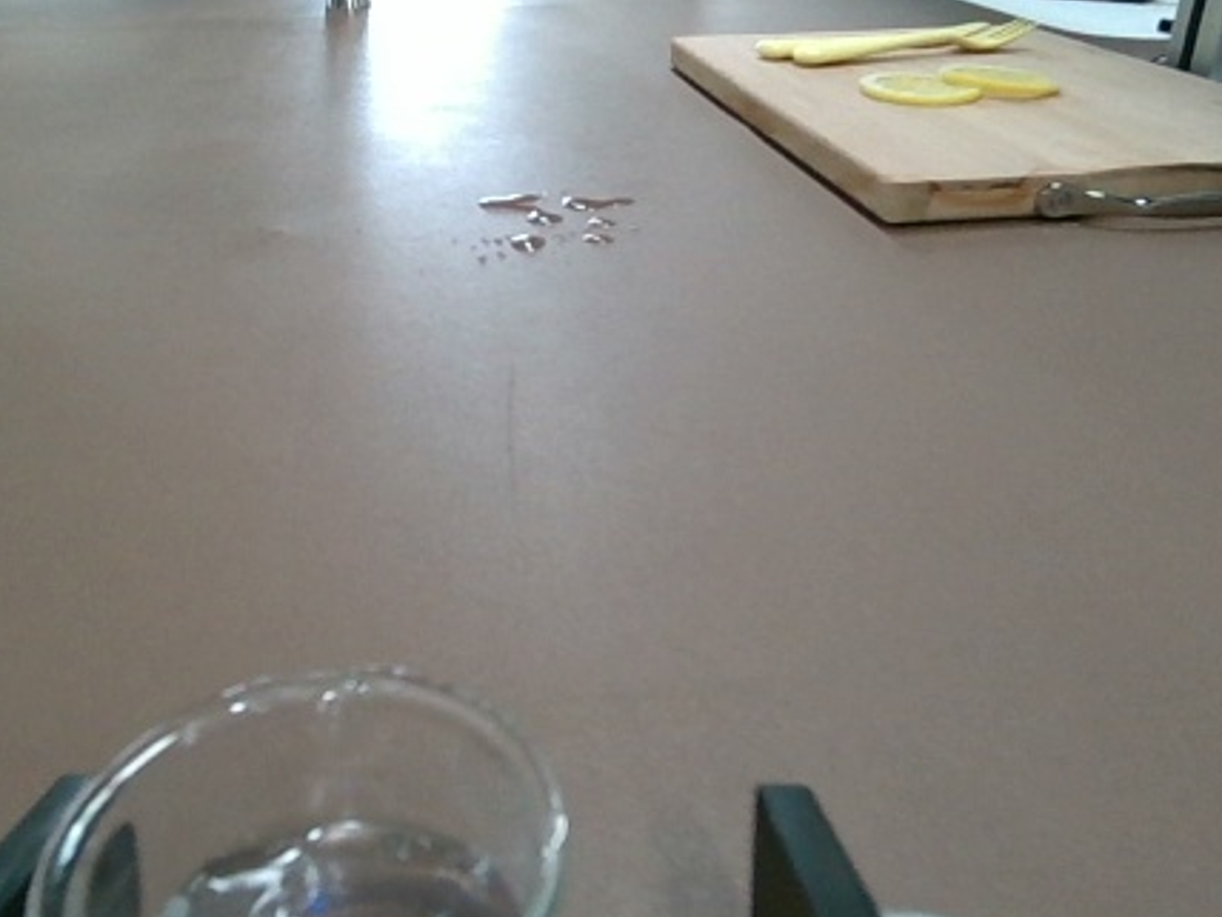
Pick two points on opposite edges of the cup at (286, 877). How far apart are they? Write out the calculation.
Real size ≈ 7.0 cm
Opposite edges: (35, 877), (558, 877)
Size in the image = 558 - 35 = 523 px
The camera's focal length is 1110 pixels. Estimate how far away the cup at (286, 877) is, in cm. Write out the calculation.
Distance from the camera = focal length * real size / size in the image = 1110 * 7.0 / 523 = 14.9 cm
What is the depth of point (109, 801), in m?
0.145
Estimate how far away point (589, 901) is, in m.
0.162
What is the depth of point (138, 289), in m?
0.386
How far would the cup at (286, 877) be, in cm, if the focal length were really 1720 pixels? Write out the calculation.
Distance from the camera = focal length * real size / size in the image = 1720 * 7.0 / 523 = 23.0 cm
